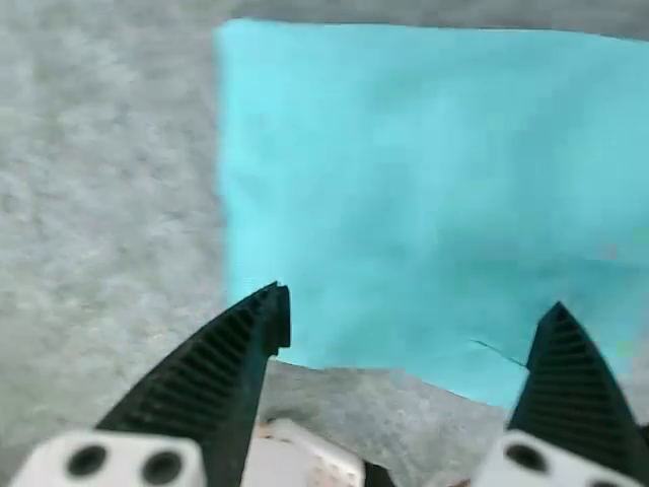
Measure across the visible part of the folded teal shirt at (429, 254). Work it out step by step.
Real size ≈ 16.5 cm
Opposite edges: (425, 380), (438, 30)
Size in pixels = √((438 − 425)² + (380 − 30)²) = 350 px
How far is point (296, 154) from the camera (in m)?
0.197
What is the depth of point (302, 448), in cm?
25.0
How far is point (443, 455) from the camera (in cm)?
25.9
